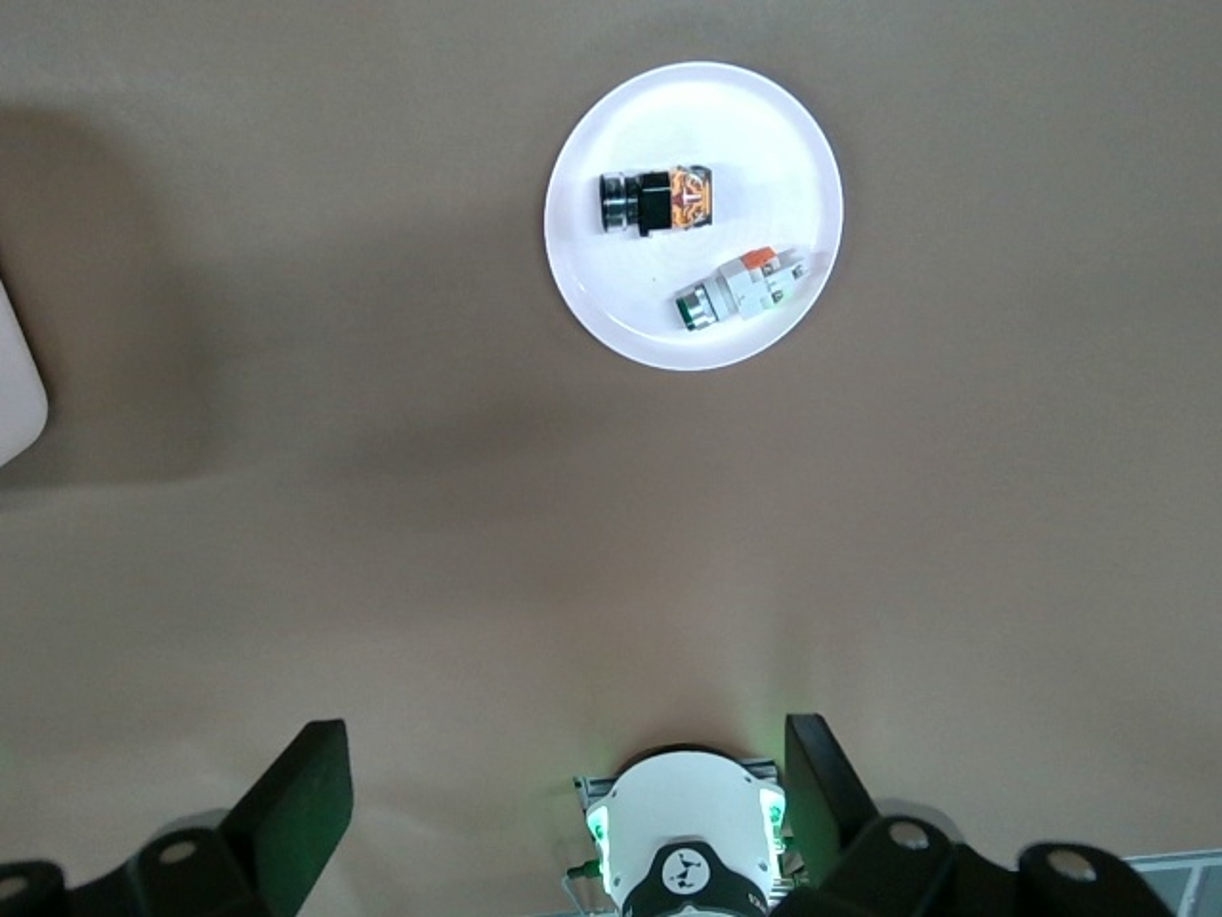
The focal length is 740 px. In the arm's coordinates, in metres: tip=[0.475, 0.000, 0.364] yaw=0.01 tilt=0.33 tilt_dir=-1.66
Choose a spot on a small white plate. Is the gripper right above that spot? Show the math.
Small white plate: pixel (611, 308)
Spot straight below the gripper: (610, 315)
Gap right in the picture ≈ 0.001 m
Gap up in the picture ≈ 0.004 m
Picture right, in the arm's axes = (cos(yaw), sin(yaw)) = (cos(0.01), sin(0.01)) = (1.000, 0.010)
Picture up, in the arm's axes = (-sin(yaw), cos(yaw)) = (-0.010, 1.000)
Move = gap right × picture right + gap up × picture up = 0.001 × (1.000, 0.010) + 0.004 × (-0.010, 1.000) = (0.001, 0.004) m
Goal = tip + move = (0.475, 0.000) + (0.001, 0.004) = (0.476, 0.004) m
Length of the move = √(0.001² + 0.004²) = 0.004 m
Lined up (within 0.02 m)? 0.004 < 0.02, so yes
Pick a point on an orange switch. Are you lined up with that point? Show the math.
Orange switch: pixel (653, 201)
Spot straight below the gripper: (610, 315)
Gap right in the picture ≈ 0.028 m
Gap up in the picture ≈ 0.074 m
Picture right, in the arm's axes = (cos(yaw), sin(yaw)) = (cos(0.01), sin(0.01)) = (1.000, 0.010)
Picture up, in the arm's axes = (-sin(yaw), cos(yaw)) = (-0.010, 1.000)
Move = gap right × picture right + gap up × picture up = 0.028 × (1.000, 0.010) + 0.074 × (-0.010, 1.000) = (0.027, 0.074) m
Goal = tip + move = (0.475, 0.000) + (0.027, 0.074) = (0.502, 0.074) m
Length of the move = √(0.027² + 0.074²) = 0.079 m
Lined up (within 0.02 m)? 0.079 ≥ 0.02, so no
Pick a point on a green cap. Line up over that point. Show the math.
Green cap: pixel (736, 291)
Spot straight below the gripper: (610, 315)
Gap right in the picture ≈ 0.079 m
Gap up in the picture ≈ 0.021 m
Picture right, in the arm's axes = (cos(yaw), sin(yaw)) = (cos(0.01), sin(0.01)) = (1.000, 0.010)
Picture up, in the arm's axes = (-sin(yaw), cos(yaw)) = (-0.010, 1.000)
Move = gap right × picture right + gap up × picture up = 0.079 × (1.000, 0.010) + 0.021 × (-0.010, 1.000) = (0.079, 0.022) m
Goal = tip + move = (0.475, 0.000) + (0.079, 0.022) = (0.554, 0.022) m
Length of the move = √(0.079² + 0.022²) = 0.082 m
Already lined up (within 0.02 m)? 0.082 ≥ 0.02, so no
